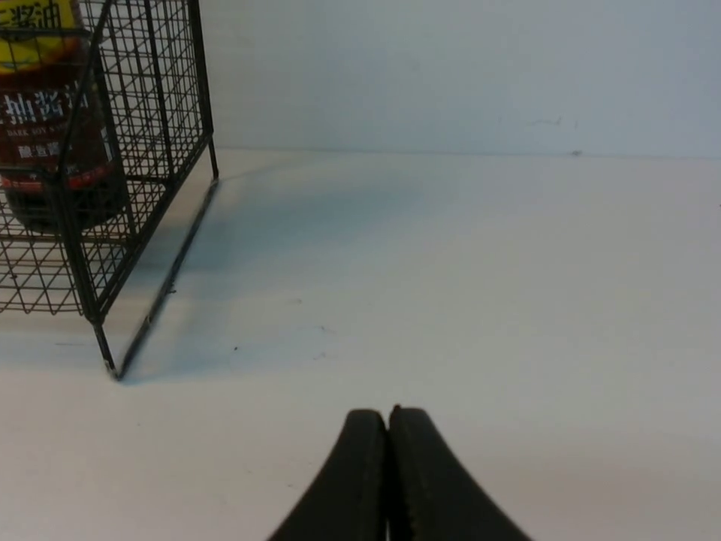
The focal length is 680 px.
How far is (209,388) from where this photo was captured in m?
0.352

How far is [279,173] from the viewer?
0.558 metres

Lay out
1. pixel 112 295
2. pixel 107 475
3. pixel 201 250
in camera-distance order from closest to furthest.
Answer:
pixel 107 475 → pixel 112 295 → pixel 201 250

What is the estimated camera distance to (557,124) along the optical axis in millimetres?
564

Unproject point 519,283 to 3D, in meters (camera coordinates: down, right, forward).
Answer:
(0.008, 0.100, 0.429)

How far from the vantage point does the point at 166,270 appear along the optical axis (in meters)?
0.441

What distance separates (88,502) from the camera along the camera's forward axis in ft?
0.967

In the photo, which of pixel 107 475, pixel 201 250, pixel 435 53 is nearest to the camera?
pixel 107 475

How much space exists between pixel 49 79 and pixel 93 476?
19.7cm

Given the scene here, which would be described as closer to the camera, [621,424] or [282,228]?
[621,424]

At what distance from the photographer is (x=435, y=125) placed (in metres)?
0.572

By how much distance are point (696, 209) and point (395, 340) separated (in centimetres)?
27.4

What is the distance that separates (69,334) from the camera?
0.389 metres

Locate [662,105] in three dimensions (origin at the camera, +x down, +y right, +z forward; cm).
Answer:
(-13.2, 24.1, 54.8)

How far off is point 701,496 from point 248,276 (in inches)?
10.95

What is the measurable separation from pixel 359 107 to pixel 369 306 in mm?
223

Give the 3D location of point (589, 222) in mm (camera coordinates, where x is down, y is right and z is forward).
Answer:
(-35, 165, 492)

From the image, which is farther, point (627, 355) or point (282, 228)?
point (282, 228)

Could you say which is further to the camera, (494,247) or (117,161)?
(494,247)

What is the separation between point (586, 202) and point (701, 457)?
0.807 feet

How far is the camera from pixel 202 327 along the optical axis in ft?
1.295

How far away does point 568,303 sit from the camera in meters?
0.412

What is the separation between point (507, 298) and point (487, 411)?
9.9 cm
